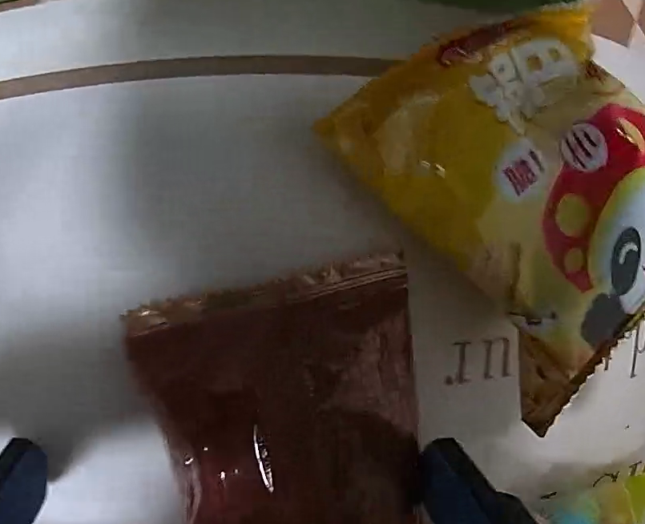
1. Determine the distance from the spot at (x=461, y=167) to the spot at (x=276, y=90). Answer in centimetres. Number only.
4.3
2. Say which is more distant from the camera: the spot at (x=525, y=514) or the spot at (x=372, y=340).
spot at (x=372, y=340)
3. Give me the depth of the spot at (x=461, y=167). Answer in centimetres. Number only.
9.0
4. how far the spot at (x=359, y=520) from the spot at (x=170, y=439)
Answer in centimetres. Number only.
5.1
